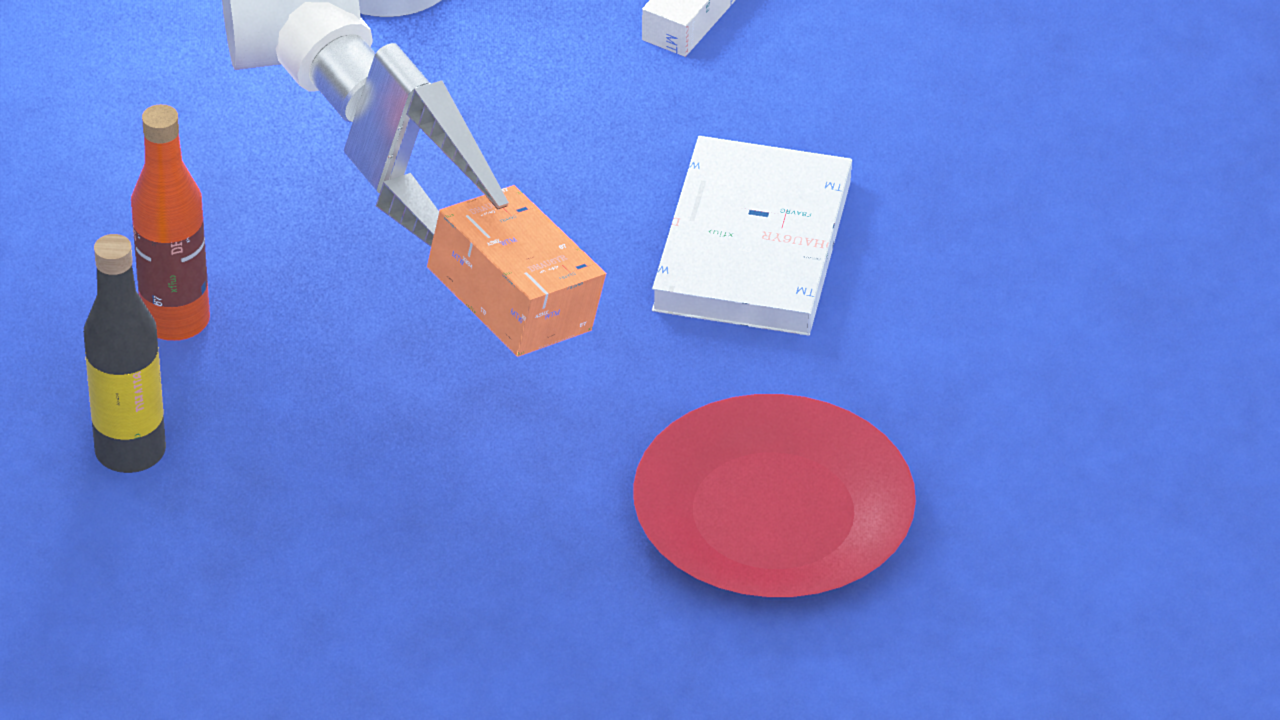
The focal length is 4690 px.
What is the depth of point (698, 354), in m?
4.032
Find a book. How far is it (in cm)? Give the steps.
Pixel: (752, 235)
Edge pixels: (675, 214), (830, 255)
Span in pixels = √((830 - 675)² + (255 - 214)²) = 160 px
True span ≈ 14.4 cm
Distance = focal length · true span / span in pixels = 4690 · 14.4 / 160 = 422.1 cm
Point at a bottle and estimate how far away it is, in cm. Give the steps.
Pixel: (169, 232)
Edge pixels: (133, 225), (203, 219)
Span in pixels = √((203 - 133)² + (225 - 219)²) = 70 px
True span ≈ 5.9 cm
Distance = focal length · true span / span in pixels = 4690 · 5.9 / 70 = 395.3 cm
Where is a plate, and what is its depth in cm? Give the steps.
Pixel: (774, 495)
Edge pixels: (634, 495), (914, 495)
Span in pixels = 914 - 634 = 280 px
True span ≈ 23.2 cm
Distance = focal length · true span / span in pixels = 4690 · 23.2 / 280 = 388.6 cm
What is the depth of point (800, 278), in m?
4.063
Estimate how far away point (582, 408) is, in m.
3.983
